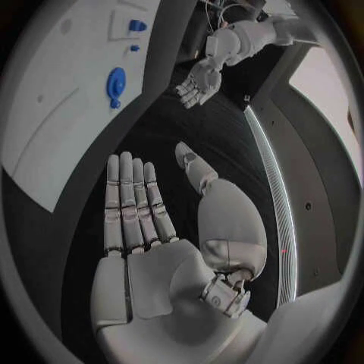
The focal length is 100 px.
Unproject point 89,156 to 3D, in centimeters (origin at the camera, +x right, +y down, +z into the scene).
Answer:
(-21.4, -4.8, 18.4)

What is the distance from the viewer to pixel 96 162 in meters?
0.220

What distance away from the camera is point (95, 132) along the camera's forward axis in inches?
6.87

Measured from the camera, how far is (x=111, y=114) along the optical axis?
0.211 metres

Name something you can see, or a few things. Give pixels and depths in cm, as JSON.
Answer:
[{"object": "blue gear", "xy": [116, 83], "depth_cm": 15.5}]

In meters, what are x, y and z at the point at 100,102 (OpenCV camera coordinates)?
(-0.168, -0.134, 0.152)

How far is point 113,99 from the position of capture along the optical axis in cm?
17.7

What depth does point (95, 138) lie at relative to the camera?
0.185 m

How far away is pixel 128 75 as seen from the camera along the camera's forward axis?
0.642 ft

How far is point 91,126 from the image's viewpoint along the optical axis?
0.158 meters

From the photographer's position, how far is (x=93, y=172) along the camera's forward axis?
0.214 m
